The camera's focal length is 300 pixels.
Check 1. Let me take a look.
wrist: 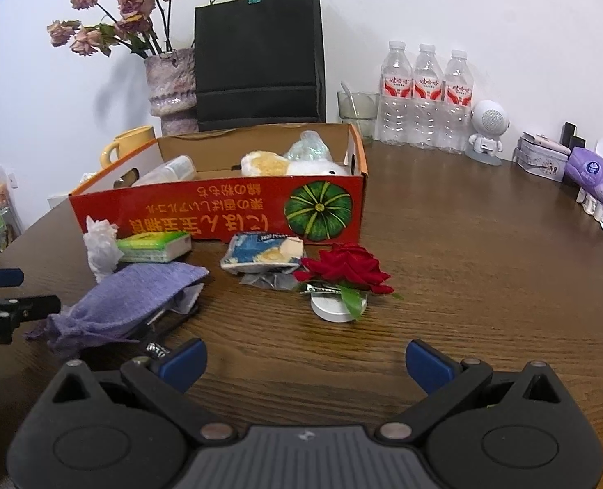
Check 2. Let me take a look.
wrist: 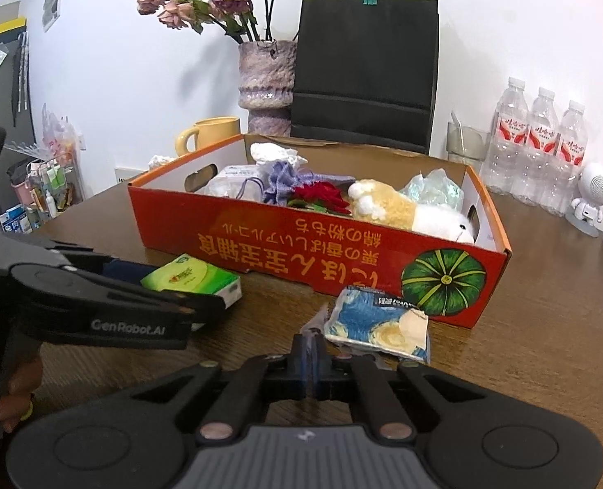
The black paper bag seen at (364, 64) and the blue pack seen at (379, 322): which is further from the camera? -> the black paper bag
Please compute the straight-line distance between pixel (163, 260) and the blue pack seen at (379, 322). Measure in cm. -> around 21.2 centimetres
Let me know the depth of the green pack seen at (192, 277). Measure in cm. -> around 20.7 centimetres
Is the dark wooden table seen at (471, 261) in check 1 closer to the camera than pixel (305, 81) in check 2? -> yes
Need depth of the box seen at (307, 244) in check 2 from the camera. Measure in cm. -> around 21.9 centimetres
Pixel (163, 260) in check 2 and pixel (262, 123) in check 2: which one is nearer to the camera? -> pixel (163, 260) in check 2
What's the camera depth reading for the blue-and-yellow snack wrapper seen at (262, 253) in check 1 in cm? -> around 25.0 centimetres
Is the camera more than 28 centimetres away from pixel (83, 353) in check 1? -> no
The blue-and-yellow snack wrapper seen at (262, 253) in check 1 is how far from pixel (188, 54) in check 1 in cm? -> around 56.6 centimetres
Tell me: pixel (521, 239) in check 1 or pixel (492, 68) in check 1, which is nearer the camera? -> pixel (521, 239) in check 1
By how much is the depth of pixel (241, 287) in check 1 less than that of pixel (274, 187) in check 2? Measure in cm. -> 6.9 centimetres
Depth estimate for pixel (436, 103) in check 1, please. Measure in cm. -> around 52.3 centimetres
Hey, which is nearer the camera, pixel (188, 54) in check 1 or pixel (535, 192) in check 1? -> pixel (535, 192) in check 1
